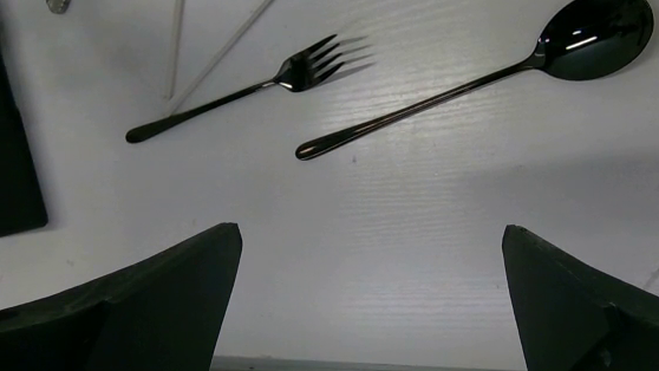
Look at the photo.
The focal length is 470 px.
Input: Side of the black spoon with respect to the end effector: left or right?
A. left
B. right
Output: B
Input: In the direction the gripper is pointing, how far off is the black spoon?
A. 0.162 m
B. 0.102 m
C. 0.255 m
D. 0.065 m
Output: B
